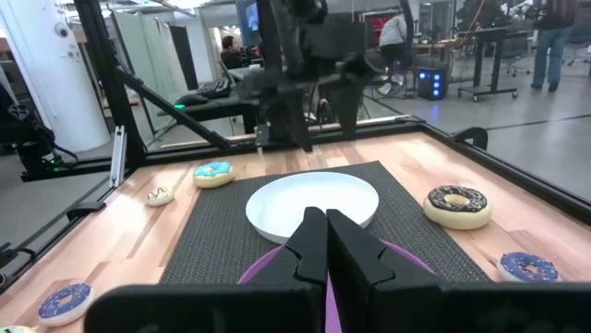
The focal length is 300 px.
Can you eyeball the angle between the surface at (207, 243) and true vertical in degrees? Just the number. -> 88
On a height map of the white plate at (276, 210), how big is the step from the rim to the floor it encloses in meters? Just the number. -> 0.019
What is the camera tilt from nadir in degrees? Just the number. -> 67
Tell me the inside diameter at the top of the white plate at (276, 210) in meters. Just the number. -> 0.183
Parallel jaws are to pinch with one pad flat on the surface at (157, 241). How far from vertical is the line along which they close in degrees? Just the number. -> 0
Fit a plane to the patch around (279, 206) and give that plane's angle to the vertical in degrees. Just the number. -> 88
